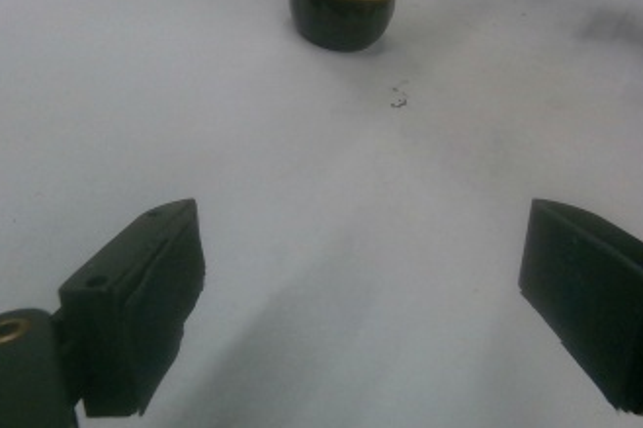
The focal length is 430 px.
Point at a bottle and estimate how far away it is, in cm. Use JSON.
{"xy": [342, 6], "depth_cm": 23.7}
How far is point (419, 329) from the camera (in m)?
0.156
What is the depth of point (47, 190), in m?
0.164
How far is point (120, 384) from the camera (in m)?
0.065
